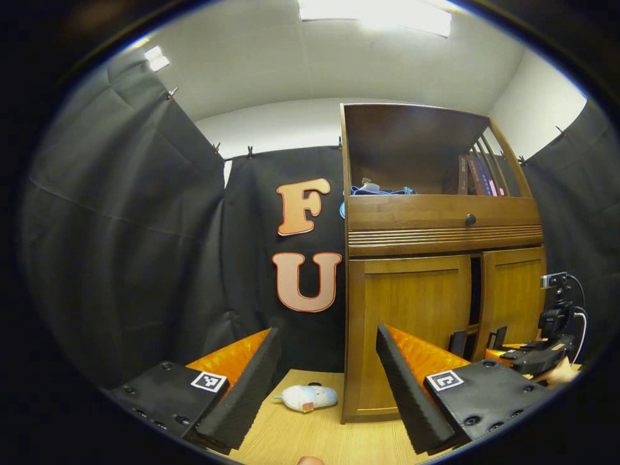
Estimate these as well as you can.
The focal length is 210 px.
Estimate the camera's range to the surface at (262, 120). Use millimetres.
approximately 2083 millimetres
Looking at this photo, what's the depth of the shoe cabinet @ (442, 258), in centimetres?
approximately 35.9 centimetres
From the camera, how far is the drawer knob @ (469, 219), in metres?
approximately 0.343 metres
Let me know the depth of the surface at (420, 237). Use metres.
approximately 0.382 metres
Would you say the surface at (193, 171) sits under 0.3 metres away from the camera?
no
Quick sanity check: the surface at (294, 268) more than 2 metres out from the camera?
no
